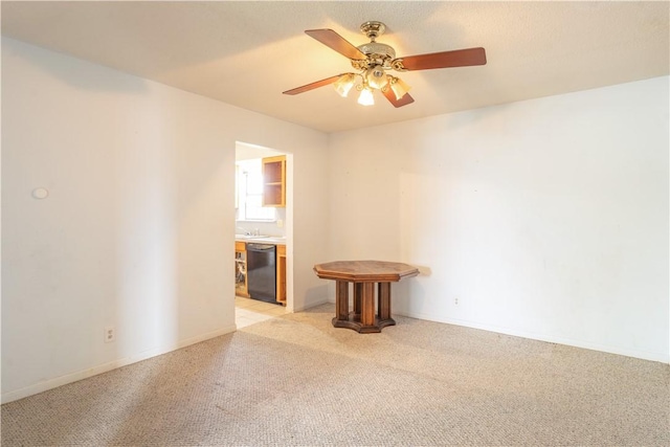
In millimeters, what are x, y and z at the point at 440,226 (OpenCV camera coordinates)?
(1167, 35, 4016)

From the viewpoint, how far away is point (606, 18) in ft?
6.70

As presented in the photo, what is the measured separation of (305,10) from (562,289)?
3.18m

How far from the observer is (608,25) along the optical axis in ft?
6.95

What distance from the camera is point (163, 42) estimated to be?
232cm

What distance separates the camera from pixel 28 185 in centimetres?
236

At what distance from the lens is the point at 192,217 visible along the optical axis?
3309mm

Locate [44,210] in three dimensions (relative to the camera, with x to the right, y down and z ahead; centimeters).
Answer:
(-195, -8, 244)

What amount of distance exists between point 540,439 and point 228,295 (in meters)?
2.78

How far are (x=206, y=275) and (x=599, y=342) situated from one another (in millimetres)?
3581

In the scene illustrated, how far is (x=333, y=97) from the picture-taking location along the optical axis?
11.2ft

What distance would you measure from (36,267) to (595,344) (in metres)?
4.41

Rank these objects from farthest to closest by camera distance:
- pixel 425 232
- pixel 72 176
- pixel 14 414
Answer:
pixel 425 232 > pixel 72 176 > pixel 14 414

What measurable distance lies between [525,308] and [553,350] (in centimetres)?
45

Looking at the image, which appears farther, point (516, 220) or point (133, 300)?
point (516, 220)

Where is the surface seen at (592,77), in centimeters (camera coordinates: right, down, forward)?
(208, -118, 292)

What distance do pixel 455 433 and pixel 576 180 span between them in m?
2.53

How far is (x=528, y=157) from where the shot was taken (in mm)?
3494

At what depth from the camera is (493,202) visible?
3.68 metres

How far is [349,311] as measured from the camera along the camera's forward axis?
14.0ft

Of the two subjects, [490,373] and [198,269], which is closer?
[490,373]

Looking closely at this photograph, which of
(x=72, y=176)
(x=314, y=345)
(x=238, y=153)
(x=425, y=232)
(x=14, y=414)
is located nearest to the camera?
(x=14, y=414)
